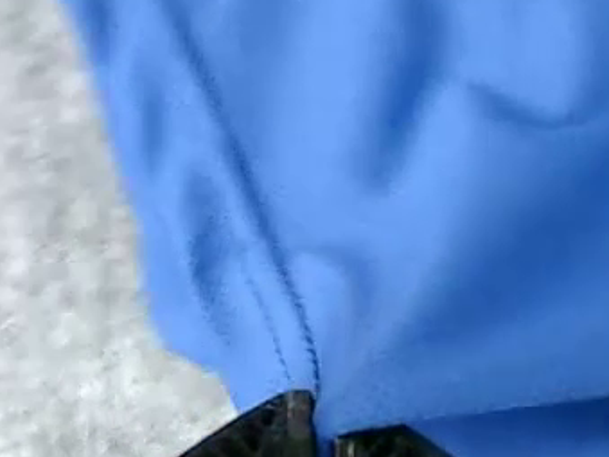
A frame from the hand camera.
**In terms of depth, which comes first from the camera: the spot at pixel (241, 443) or the spot at pixel (4, 58)? Use a full sentence.**
The nearer to the camera, of the spot at pixel (241, 443) and the spot at pixel (4, 58), is the spot at pixel (241, 443).

**Give me the depth of the spot at pixel (194, 6). Use a full sentence.**
The distance from the camera to the spot at pixel (194, 6) is 0.166 metres.

**How far do you reckon the spot at pixel (176, 51) is from the spot at pixel (378, 447)? Use a full sentence.**
The distance from the spot at pixel (176, 51) to the spot at pixel (378, 447) is 0.090 metres.

**Find the depth of the spot at pixel (13, 13). Use a full sentence.**
From the lens, the spot at pixel (13, 13) is about 0.180 metres away.

**I'm wondering how far the spot at pixel (442, 44) is from the spot at pixel (4, 58). Use a full sentence.**
The distance of the spot at pixel (4, 58) from the spot at pixel (442, 44) is about 0.093 metres.

